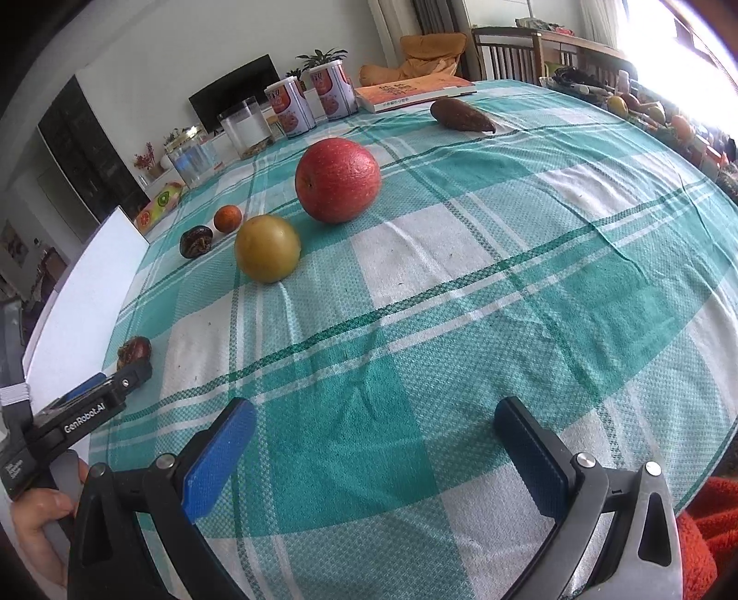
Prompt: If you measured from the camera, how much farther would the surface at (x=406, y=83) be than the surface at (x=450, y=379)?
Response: 29.9 centimetres

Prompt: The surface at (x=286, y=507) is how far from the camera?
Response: 10.3 centimetres

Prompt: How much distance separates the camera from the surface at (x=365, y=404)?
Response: 12.5 centimetres

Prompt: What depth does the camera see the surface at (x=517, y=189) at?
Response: 18.7 centimetres

